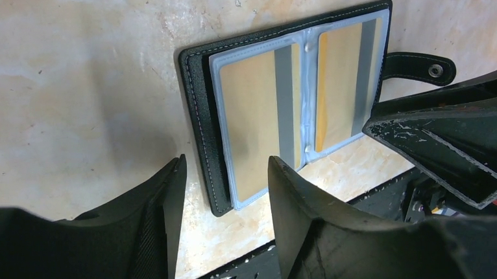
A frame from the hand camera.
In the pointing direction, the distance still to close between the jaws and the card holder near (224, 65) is 28 mm.
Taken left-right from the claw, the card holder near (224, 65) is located 1 mm left.
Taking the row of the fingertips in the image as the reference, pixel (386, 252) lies below it.
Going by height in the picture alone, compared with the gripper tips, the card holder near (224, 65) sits higher.
